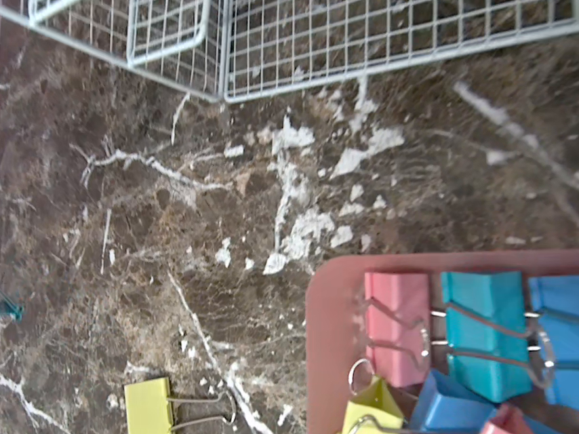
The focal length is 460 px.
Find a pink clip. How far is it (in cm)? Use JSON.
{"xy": [398, 302], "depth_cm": 22.1}
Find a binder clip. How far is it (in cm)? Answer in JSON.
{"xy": [150, 415], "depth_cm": 34.2}
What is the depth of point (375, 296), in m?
0.247
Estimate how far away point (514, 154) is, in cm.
22.0
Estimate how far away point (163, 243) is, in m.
0.372
